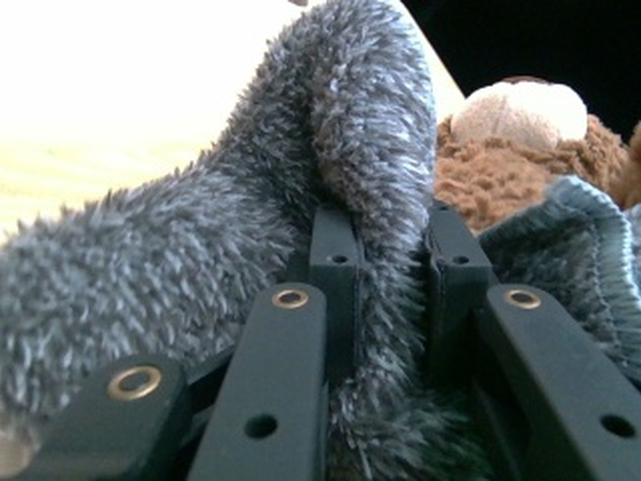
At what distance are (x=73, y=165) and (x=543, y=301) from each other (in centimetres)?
17.2

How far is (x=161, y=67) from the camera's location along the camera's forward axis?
23.1cm

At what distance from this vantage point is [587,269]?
0.09m

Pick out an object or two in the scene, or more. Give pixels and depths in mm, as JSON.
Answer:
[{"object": "ribbed cuff", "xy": [619, 249], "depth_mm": 86}]

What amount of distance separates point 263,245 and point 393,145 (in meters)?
0.04

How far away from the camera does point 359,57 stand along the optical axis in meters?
0.10

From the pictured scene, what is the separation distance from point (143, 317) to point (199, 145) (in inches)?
5.55

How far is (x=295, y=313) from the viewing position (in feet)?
0.24

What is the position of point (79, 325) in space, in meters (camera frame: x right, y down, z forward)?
(-0.048, 0.017, 0.091)

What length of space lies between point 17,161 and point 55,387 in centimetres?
11.1

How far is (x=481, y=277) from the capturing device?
8.0 cm

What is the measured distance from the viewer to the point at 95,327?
92 mm

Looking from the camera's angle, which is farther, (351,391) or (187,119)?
(187,119)

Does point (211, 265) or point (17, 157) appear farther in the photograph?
point (17, 157)

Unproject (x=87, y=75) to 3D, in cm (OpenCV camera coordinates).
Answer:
(-10.3, -7.3, 20.0)

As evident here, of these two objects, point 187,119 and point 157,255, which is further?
point 187,119

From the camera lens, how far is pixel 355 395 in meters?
0.09

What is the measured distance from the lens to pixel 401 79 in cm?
10.1
